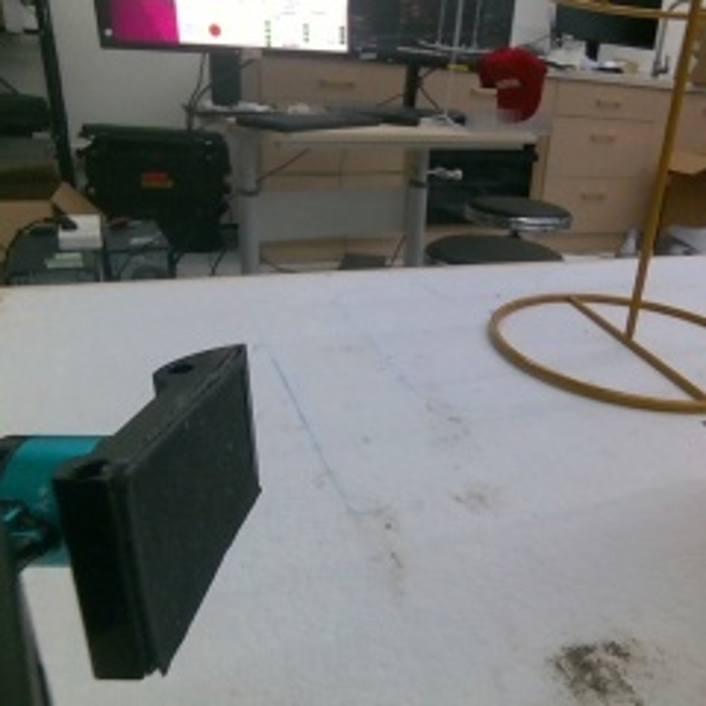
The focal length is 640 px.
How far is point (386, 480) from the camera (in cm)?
22.8
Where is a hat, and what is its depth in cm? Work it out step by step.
Position in the image: (510, 66)
Edge pixels: (480, 83), (542, 83)
Span in the image = 542 - 480 = 62 px
Actual span ≈ 17.1 cm
Distance = focal length * actual span / span in the image = 640 * 17.1 / 62 = 176.5 cm
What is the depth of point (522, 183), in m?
2.76
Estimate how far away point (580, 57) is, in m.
2.93
